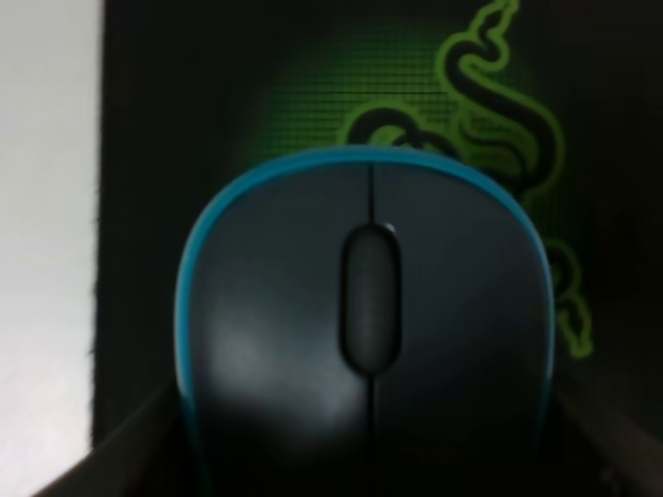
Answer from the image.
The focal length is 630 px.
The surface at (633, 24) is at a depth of 0.268m.
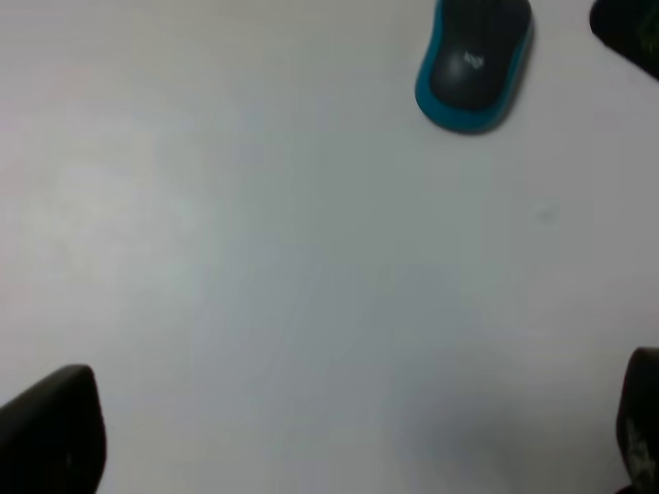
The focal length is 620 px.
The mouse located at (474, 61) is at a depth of 0.350m.
